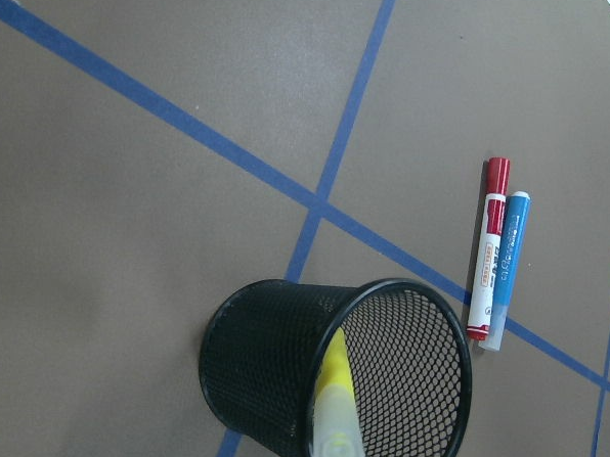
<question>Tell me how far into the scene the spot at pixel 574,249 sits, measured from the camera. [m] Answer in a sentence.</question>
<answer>Seen from the camera, the spot at pixel 574,249 lies at a depth of 0.456 m.</answer>
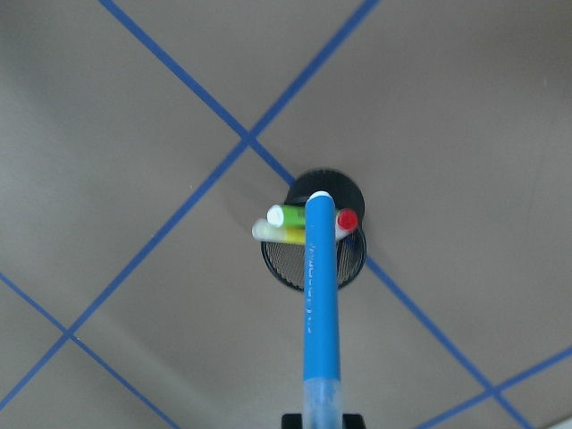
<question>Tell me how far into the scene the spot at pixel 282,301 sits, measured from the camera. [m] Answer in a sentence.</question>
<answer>Seen from the camera, the spot at pixel 282,301 lies at a depth of 0.492 m.</answer>
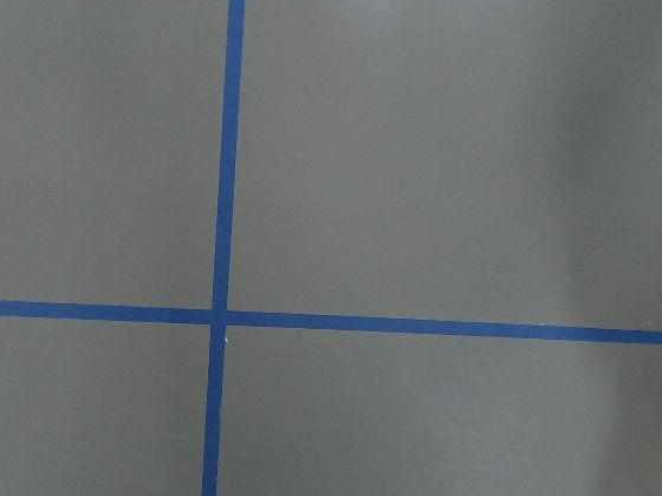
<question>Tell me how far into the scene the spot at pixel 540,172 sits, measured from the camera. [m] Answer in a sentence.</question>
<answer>Seen from the camera, the spot at pixel 540,172 lies at a depth of 0.384 m.</answer>
